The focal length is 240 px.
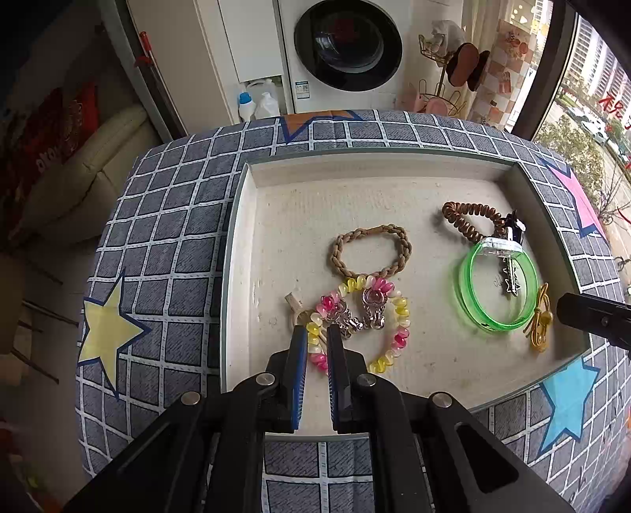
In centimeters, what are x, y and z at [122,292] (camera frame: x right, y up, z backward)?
(-19.7, -2.3, -18.7)

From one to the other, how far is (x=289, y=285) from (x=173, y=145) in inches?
11.46

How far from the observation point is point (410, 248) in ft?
0.570

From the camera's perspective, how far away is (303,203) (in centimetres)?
20.7

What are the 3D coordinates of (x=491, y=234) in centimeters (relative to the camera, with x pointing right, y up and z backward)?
(15.1, 3.0, -17.1)

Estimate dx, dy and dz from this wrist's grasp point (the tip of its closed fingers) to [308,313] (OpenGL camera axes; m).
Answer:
(-0.006, 0.005, -0.031)

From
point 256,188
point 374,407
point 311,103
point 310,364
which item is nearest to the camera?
point 374,407

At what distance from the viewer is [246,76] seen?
2.997 feet

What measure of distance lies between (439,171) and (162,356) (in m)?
0.303

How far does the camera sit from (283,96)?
3.436 feet

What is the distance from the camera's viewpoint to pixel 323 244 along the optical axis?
18.8 centimetres

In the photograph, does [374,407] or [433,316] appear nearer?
[374,407]

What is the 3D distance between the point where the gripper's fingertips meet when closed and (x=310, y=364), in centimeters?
3.5

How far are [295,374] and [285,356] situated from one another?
0.016 meters

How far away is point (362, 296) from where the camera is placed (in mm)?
161

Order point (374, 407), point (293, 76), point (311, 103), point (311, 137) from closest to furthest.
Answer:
point (374, 407) → point (311, 137) → point (293, 76) → point (311, 103)

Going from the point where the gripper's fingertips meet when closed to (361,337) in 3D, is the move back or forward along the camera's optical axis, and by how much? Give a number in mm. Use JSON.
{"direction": "forward", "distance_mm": 25}

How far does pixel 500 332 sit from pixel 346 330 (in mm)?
124

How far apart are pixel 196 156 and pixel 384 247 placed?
25.2 centimetres

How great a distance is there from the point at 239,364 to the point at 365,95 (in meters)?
1.355

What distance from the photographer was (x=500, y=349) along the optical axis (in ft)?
0.462

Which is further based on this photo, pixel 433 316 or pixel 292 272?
pixel 292 272

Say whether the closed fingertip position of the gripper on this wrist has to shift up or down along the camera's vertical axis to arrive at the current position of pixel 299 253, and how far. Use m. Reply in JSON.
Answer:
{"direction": "up", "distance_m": 0.047}

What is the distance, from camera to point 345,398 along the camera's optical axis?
7.1 cm

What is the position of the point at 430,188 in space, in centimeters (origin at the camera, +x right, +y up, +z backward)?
(10.8, 7.8, -20.7)

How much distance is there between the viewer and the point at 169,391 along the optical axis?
5.82 inches

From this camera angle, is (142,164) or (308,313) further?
(142,164)
